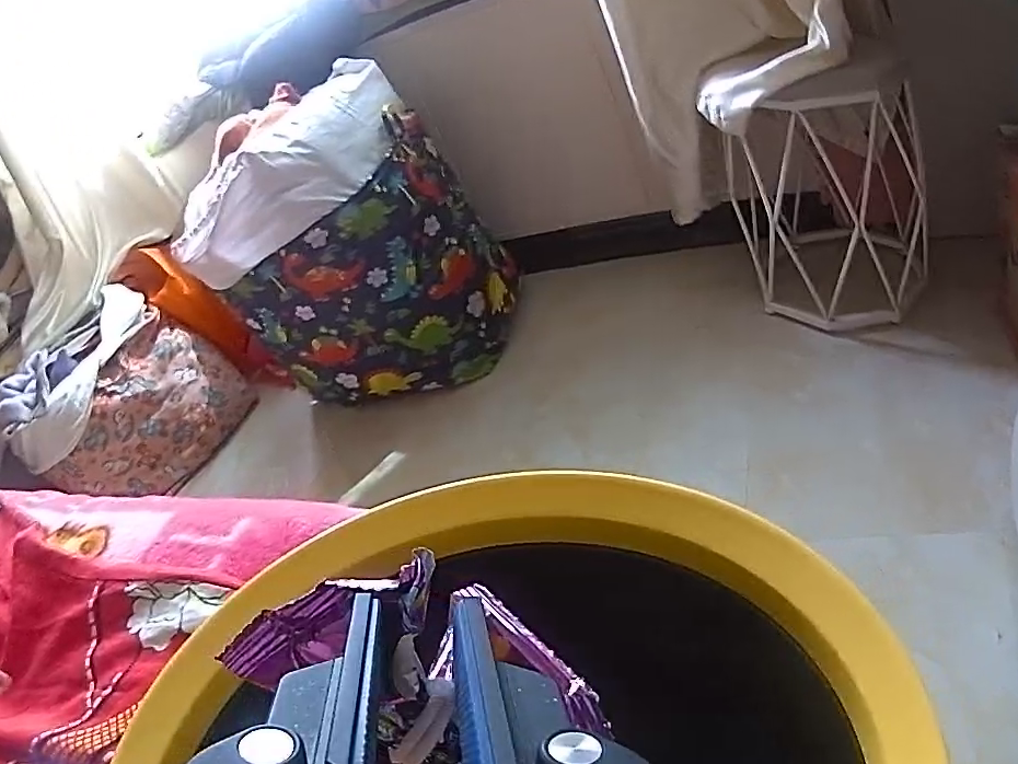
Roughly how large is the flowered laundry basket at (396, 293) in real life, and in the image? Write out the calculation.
Real span ≈ 49.2 cm
Edge pixels: (306, 389), (469, 206)
Apparent span = √((469 − 306)² + (389 − 206)²) = 245 px
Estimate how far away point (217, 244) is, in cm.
108.5
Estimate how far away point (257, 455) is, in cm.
145.2
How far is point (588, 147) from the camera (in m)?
1.212
